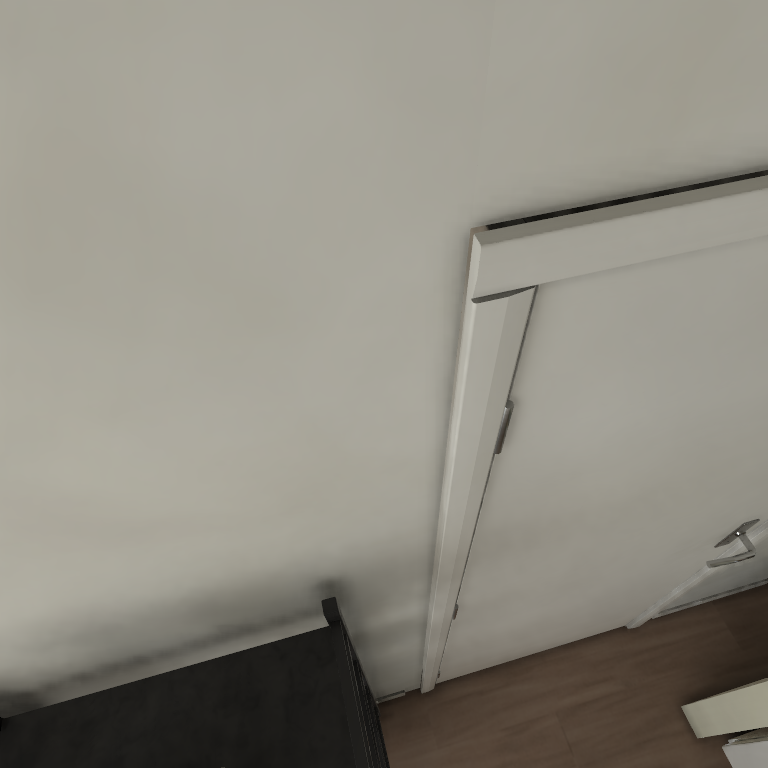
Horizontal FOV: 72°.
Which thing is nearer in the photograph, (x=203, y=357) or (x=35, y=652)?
(x=203, y=357)

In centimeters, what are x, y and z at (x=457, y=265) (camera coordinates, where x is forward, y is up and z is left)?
(37.3, 8.4, -5.2)

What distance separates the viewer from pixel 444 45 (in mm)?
258

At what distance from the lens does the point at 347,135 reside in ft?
0.920

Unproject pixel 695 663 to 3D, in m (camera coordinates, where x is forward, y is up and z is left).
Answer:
(1.991, -1.058, -1.179)

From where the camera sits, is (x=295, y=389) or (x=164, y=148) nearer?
(x=164, y=148)

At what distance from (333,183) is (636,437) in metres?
0.549

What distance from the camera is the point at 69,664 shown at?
80.3cm

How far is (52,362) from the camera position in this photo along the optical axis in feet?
1.140

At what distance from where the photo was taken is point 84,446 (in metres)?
0.421

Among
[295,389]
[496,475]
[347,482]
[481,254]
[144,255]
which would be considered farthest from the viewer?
[496,475]

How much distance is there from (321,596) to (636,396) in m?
0.576

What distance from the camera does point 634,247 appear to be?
0.376 metres

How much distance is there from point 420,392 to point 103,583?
1.476 ft

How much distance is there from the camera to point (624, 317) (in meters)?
0.466

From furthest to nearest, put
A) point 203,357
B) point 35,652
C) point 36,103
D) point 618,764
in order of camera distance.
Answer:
point 618,764 > point 35,652 > point 203,357 > point 36,103

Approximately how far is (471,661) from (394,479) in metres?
1.463

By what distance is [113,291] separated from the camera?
318 millimetres

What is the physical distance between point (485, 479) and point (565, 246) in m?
0.341

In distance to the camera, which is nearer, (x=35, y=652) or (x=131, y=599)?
(x=131, y=599)

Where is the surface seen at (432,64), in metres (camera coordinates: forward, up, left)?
(0.264, 0.160, -0.024)

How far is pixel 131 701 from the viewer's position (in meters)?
0.829

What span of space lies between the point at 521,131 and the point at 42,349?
12.79 inches
